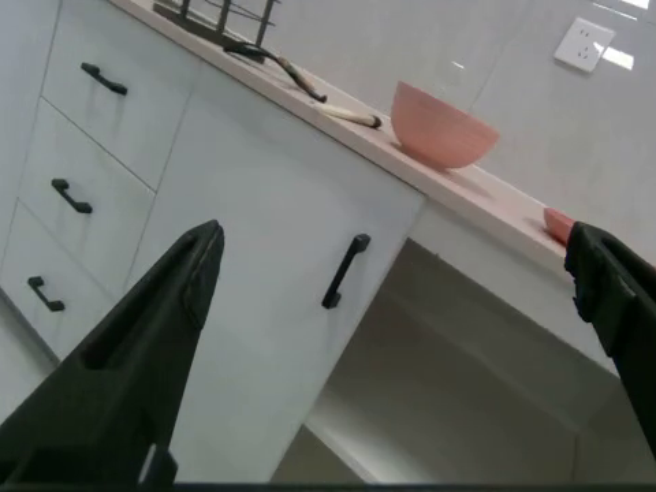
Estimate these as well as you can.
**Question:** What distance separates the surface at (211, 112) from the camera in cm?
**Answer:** 63.3 centimetres

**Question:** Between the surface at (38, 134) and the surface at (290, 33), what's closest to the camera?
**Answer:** the surface at (38, 134)

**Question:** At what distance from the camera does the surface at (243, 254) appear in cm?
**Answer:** 61.8 centimetres

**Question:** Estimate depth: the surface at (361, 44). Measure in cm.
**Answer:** 114.3 centimetres

